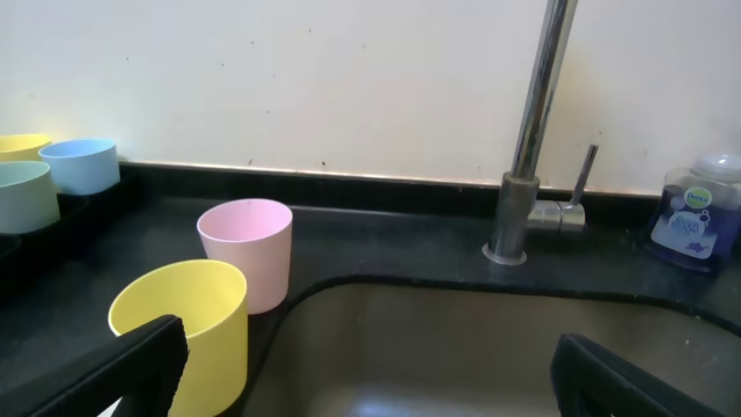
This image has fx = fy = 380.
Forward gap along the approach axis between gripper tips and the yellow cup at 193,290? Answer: 12.9 centimeters
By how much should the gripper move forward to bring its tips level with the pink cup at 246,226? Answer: 22.0 centimeters
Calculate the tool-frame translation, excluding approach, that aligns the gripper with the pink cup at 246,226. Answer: Left 11.5 centimeters / down 10.0 centimeters
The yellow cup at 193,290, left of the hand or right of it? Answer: Left
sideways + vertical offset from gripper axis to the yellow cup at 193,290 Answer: Left 12.4 centimeters / down 9.8 centimeters
